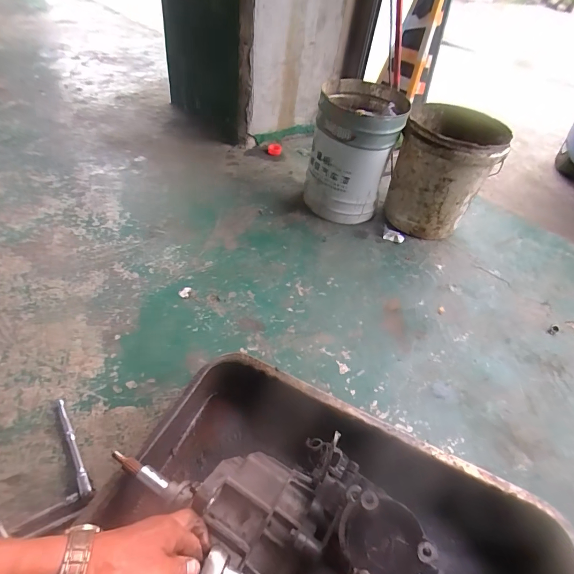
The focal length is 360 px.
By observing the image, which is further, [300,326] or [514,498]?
[300,326]

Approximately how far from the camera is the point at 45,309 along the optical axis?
2.643 feet

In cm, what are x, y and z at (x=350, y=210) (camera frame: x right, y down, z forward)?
(19.4, -23.5, 110.7)

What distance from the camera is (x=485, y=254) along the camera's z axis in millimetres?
1110

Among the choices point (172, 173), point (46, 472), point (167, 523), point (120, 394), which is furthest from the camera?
point (172, 173)

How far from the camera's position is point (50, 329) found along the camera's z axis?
2.515ft

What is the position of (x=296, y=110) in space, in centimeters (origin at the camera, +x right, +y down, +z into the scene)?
(4.5, -84.5, 173.1)

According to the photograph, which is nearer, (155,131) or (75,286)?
(75,286)

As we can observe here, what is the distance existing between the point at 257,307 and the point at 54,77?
1564mm

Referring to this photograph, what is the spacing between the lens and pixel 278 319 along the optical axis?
0.85 m

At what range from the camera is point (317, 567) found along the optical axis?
0.39 m

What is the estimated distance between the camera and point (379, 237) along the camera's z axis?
1.11 m

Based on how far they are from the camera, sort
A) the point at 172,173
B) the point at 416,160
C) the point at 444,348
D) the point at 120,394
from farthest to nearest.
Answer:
the point at 172,173
the point at 416,160
the point at 444,348
the point at 120,394

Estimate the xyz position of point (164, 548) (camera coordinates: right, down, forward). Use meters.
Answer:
(-0.109, 0.233, 0.323)

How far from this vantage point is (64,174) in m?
1.16

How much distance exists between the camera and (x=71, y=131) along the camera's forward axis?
137.9cm

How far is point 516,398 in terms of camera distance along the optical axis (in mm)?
770

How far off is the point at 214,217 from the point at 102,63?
50.76 inches

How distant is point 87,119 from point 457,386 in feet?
5.15

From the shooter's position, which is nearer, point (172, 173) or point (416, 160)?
point (416, 160)

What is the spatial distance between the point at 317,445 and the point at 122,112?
1574mm

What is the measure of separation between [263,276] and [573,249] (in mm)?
1006

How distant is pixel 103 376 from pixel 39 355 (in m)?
0.14
